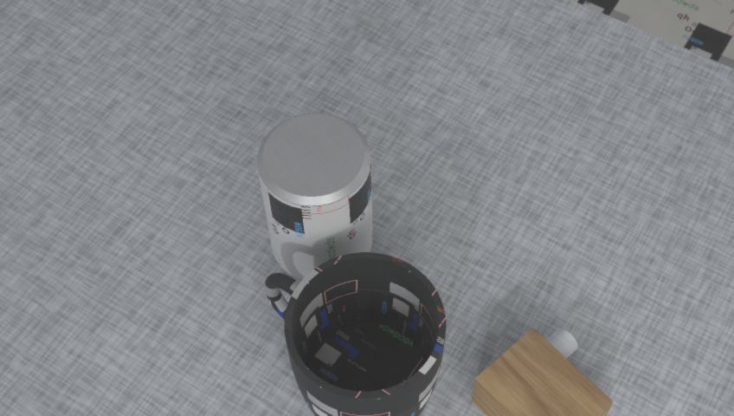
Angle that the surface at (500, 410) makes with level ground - 89°
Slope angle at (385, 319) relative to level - 81°
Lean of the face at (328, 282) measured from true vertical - 1°
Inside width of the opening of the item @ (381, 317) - 9.1 cm
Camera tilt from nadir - 33°
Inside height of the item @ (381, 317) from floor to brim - 8.1 cm
